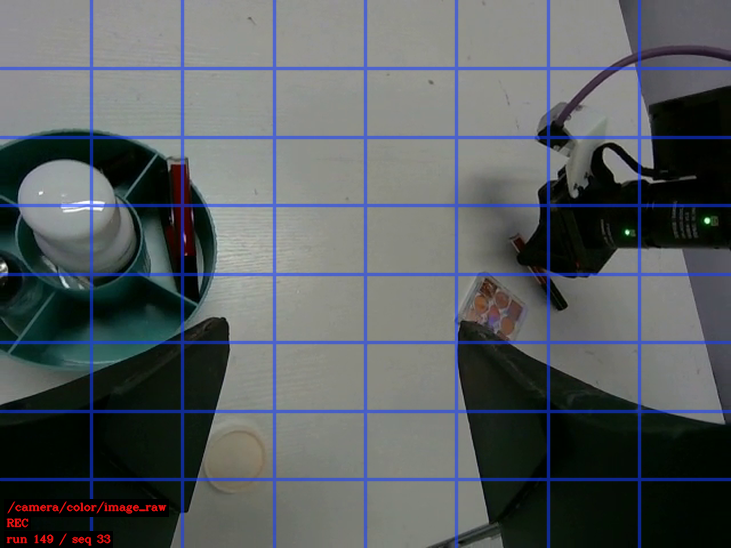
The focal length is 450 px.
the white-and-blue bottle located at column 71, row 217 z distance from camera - 185 mm
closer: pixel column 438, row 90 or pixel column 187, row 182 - pixel column 187, row 182
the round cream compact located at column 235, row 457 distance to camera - 357 mm
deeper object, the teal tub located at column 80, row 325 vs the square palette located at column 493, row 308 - the square palette
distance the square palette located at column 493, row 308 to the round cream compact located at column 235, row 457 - 301 mm
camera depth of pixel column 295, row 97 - 444 mm
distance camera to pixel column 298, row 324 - 407 mm
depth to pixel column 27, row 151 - 273 mm
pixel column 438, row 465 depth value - 436 mm
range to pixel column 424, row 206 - 481 mm
